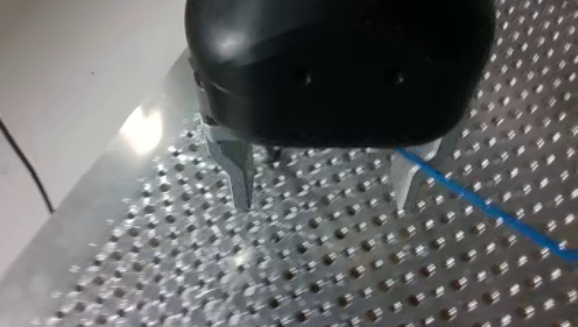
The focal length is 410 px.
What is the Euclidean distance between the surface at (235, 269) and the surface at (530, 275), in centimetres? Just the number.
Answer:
19.1
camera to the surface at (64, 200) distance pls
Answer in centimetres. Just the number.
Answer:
33.3
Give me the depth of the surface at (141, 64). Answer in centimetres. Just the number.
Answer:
40.5
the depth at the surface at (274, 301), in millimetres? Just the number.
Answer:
274
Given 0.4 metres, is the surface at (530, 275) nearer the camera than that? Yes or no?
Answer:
yes
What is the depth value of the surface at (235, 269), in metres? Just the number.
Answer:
0.287
